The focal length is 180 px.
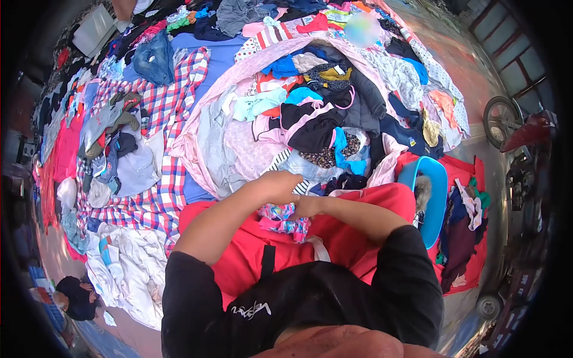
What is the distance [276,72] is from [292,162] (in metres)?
0.517

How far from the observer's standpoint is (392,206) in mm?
435

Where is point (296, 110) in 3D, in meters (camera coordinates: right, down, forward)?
(0.069, -0.298, 0.881)

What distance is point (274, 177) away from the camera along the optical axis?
0.421 meters

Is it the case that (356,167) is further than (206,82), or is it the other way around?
(206,82)

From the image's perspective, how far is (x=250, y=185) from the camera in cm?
38.3

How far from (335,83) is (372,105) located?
0.228 meters

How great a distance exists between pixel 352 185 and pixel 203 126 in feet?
2.796

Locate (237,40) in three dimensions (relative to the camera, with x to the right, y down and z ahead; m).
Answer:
(-0.339, -0.973, 1.092)

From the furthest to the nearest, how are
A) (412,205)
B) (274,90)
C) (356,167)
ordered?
(274,90) → (356,167) → (412,205)

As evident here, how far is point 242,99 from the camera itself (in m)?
0.960

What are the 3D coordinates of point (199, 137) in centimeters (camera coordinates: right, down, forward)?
(-46.4, -18.2, 93.0)

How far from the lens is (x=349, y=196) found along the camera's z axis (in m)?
0.591

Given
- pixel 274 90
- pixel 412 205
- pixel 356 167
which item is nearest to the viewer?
pixel 412 205

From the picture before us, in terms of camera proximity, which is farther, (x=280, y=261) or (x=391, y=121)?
(x=391, y=121)

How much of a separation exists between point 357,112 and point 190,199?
3.251ft

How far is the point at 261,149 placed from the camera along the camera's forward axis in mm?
928

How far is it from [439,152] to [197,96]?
1.616 meters

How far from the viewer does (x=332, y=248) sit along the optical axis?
0.479m

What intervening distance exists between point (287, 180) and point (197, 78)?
3.325 feet

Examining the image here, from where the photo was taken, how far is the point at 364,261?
437 millimetres

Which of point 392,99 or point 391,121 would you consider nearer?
point 391,121

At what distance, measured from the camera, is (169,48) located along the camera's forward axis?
1043 millimetres
